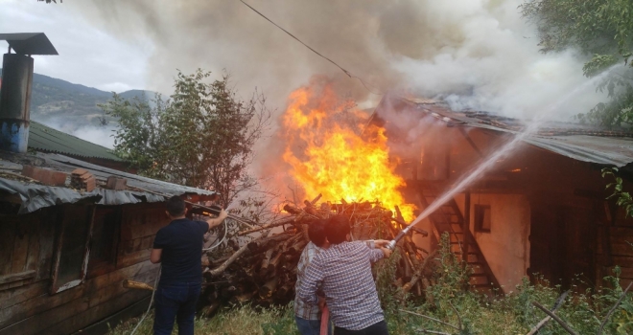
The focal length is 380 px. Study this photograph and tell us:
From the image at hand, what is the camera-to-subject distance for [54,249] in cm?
542

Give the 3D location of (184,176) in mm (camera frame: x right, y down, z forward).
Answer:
(-4424, 306, 12867)

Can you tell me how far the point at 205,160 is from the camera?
1241 centimetres

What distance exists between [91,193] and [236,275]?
14.0 ft

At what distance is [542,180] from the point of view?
9266 millimetres

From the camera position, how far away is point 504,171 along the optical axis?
1038cm

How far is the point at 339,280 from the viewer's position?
144 inches

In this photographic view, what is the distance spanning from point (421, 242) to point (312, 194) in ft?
15.7

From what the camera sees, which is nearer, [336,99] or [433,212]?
[433,212]

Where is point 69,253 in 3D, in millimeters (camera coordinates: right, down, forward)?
(-3730, 1297, 5793)

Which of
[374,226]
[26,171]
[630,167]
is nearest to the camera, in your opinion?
[26,171]

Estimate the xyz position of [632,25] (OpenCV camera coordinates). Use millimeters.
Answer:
(6753, -3043, 8195)

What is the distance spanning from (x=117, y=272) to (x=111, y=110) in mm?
9968

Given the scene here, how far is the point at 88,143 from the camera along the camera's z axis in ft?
59.4

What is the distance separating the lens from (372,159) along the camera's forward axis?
580 inches

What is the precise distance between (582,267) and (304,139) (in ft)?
35.2

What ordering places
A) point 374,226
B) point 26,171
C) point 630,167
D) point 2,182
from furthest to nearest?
point 374,226 > point 630,167 > point 26,171 > point 2,182

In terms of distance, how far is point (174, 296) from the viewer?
4.54 metres

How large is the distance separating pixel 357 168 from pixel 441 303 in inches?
328

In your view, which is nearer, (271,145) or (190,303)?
(190,303)

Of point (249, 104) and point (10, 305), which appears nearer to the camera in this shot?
point (10, 305)

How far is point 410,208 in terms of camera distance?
13906mm

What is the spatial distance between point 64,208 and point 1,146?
2.57m
